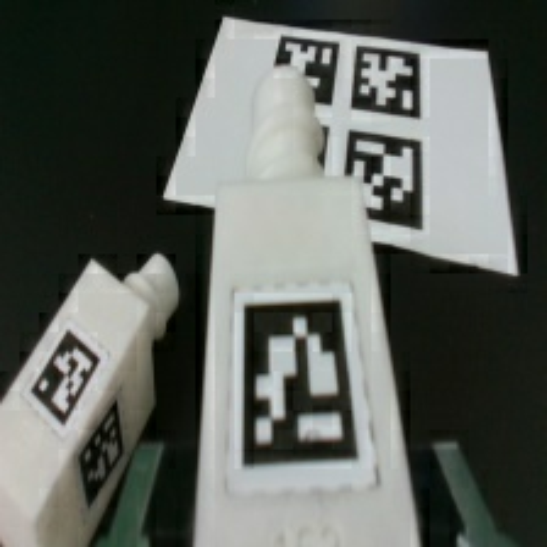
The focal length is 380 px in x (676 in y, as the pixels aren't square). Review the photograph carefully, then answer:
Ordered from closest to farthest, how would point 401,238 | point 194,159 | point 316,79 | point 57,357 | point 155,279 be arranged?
point 57,357, point 155,279, point 401,238, point 194,159, point 316,79

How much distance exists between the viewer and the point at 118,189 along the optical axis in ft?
0.83

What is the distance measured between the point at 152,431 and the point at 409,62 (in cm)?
23.5

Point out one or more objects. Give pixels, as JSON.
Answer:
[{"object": "chunky white stool leg", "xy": [294, 294]}]

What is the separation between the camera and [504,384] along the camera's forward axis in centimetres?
18.8

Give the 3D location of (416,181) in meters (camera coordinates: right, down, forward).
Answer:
(0.088, -0.031, 0.243)

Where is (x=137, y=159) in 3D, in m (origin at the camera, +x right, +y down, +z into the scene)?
(-0.095, -0.042, 0.264)

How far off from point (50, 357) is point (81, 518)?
0.04 m

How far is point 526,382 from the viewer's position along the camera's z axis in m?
0.19

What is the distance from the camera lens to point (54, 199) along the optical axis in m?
0.25

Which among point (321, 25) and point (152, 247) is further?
point (321, 25)

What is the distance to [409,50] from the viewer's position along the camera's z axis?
0.30 m

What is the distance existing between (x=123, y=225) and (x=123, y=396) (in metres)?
0.09

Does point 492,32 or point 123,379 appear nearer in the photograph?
point 123,379

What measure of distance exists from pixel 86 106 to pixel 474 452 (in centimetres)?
28.3

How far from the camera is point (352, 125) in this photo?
10.52 inches

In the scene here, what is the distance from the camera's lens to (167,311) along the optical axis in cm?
19.9

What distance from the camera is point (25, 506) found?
13.9 cm
